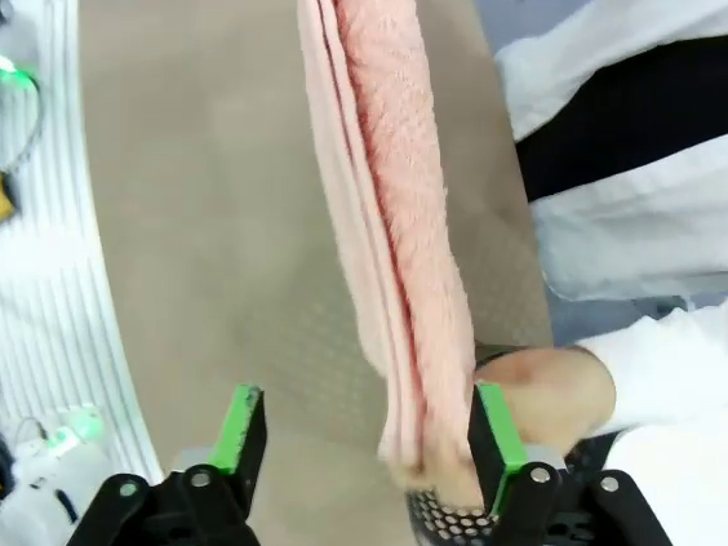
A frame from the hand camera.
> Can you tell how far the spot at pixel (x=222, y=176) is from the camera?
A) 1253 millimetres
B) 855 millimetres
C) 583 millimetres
C
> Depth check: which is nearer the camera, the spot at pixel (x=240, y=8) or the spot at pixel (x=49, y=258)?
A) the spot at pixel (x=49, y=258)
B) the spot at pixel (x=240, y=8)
B
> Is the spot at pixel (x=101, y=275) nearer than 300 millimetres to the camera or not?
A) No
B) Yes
A
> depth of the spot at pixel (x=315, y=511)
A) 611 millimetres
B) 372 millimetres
A
